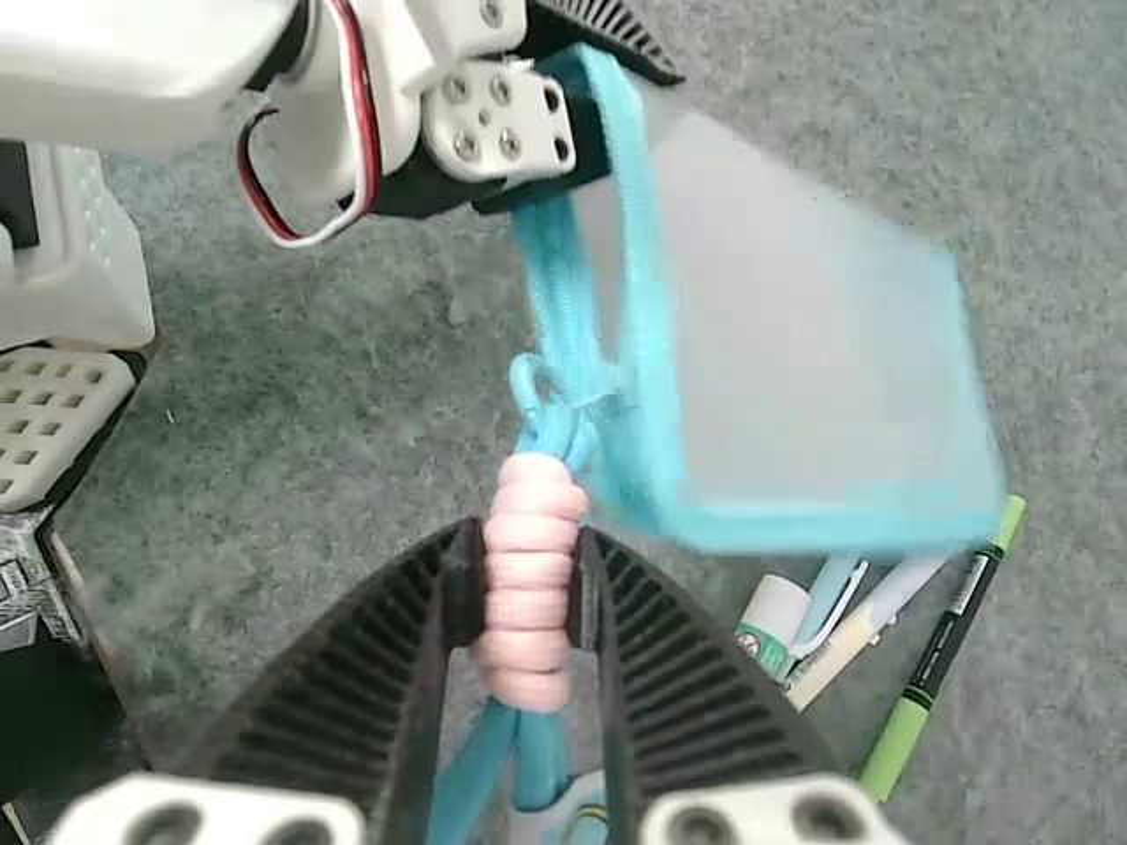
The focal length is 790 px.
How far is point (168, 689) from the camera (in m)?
0.264
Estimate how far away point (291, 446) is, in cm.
28.5
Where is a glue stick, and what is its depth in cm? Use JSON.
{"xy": [777, 608], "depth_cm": 29.5}
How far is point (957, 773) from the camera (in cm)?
31.2
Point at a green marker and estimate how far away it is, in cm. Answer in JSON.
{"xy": [902, 731], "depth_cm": 30.2}
